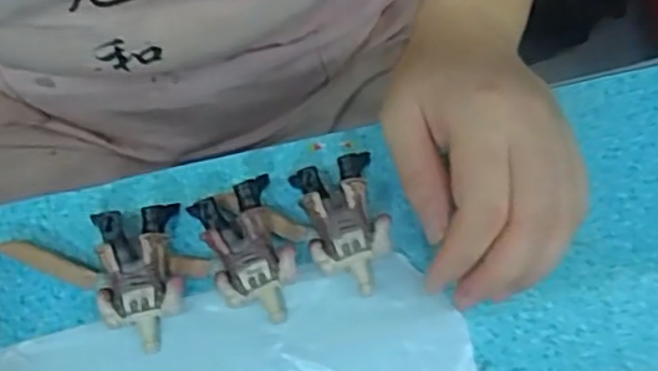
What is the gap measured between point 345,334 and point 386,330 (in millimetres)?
18

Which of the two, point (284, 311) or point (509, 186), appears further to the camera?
point (284, 311)

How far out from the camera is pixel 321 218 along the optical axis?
30.6 cm

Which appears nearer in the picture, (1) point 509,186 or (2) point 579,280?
(1) point 509,186

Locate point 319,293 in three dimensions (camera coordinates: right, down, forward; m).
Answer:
(-0.004, 0.047, 0.310)

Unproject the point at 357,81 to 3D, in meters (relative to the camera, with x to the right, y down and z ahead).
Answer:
(0.019, -0.070, 0.482)

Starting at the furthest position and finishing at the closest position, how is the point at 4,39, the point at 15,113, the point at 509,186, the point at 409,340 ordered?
the point at 15,113 > the point at 4,39 > the point at 409,340 > the point at 509,186

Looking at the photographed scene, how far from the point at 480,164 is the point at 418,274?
0.225 feet

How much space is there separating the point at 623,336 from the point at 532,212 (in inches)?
3.38

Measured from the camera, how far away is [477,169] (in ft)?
0.884

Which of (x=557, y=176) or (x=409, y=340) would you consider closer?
(x=557, y=176)

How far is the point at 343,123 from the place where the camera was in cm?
48.2

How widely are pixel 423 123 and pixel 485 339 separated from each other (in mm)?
96

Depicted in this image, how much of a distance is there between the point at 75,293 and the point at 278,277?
0.298 ft

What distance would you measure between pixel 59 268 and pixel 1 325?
0.035 meters

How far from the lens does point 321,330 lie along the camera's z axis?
306mm

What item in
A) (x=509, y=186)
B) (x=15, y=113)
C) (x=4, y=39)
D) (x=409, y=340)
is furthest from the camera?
(x=15, y=113)

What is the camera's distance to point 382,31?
48.4 centimetres

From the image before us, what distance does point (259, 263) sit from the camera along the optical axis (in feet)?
0.982

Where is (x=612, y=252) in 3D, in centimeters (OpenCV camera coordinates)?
(12.8, 3.0, 32.1)

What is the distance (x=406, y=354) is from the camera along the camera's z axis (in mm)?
303

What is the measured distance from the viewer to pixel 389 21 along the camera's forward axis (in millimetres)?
483

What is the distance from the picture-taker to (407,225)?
0.324 m
